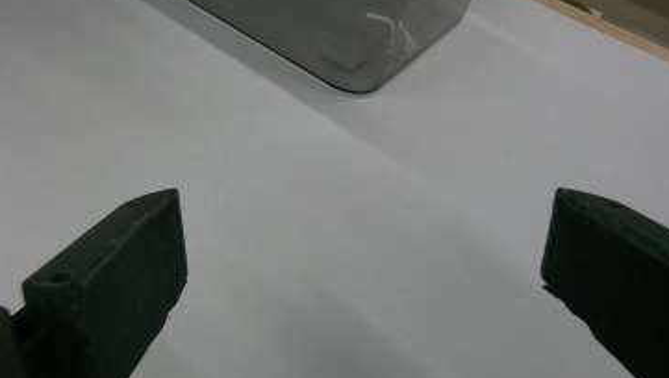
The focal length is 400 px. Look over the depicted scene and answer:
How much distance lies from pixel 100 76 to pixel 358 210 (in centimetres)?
14.3

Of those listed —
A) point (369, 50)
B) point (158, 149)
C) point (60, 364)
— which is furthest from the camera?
point (369, 50)

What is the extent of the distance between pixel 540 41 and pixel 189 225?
0.988ft

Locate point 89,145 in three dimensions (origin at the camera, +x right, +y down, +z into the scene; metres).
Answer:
(-0.105, -0.019, 0.169)

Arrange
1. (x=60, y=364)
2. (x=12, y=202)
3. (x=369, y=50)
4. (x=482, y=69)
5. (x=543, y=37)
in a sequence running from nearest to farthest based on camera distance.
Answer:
(x=60, y=364), (x=12, y=202), (x=369, y=50), (x=482, y=69), (x=543, y=37)

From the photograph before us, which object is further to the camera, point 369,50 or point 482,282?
point 369,50

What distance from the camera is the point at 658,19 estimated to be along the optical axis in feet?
3.660

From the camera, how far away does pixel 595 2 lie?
3.871 feet

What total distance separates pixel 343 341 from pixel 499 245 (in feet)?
0.281

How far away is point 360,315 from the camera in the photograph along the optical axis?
14.7cm

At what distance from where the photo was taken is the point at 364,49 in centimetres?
20.1

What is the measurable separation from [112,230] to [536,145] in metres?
0.226

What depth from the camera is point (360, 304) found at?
15.0 centimetres

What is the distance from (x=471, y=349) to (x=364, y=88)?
0.139 meters

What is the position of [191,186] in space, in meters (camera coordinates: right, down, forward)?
(-0.060, -0.001, 0.167)

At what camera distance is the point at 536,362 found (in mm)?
150

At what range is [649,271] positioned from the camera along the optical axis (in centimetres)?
6.9

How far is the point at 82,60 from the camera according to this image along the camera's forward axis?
200mm

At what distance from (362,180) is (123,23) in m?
0.167

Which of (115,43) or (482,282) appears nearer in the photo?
(482,282)

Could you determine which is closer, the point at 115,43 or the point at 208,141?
the point at 208,141

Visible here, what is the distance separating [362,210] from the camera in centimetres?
17.7

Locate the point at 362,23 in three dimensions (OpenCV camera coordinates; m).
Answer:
(0.013, -0.080, 0.192)
